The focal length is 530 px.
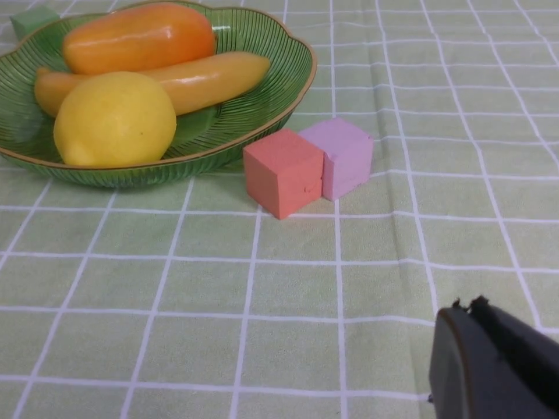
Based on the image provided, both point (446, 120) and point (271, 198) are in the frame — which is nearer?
point (271, 198)

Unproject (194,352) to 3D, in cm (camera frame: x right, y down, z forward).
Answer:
(-4.1, 6.9, 25.2)

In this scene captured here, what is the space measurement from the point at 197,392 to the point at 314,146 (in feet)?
0.514

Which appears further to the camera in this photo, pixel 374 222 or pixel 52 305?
pixel 374 222

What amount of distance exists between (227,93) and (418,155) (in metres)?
0.145

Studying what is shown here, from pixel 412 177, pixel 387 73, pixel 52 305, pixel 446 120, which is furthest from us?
pixel 387 73

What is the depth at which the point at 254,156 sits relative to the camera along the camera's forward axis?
31.0 cm

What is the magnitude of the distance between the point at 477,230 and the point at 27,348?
0.820 feet

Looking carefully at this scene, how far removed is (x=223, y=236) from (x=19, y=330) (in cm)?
11.9

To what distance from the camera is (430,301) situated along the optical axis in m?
0.271

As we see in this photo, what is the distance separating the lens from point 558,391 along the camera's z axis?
0.254 ft

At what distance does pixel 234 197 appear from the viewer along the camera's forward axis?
33.7 cm

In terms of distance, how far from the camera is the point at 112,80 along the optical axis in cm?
30.9

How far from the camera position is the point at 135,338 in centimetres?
25.8

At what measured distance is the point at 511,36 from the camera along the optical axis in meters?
0.498

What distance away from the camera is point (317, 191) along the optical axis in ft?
1.067

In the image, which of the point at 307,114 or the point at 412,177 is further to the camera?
the point at 307,114

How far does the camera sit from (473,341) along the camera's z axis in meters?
0.086

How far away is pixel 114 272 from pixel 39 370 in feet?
0.214

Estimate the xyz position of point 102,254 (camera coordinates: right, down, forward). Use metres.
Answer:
(-0.102, 0.026, 0.302)

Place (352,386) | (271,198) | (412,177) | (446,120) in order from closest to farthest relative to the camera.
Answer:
(352,386) → (271,198) → (412,177) → (446,120)

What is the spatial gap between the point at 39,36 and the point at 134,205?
0.208 m

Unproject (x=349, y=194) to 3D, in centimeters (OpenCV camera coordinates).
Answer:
(4.4, -0.9, 33.5)
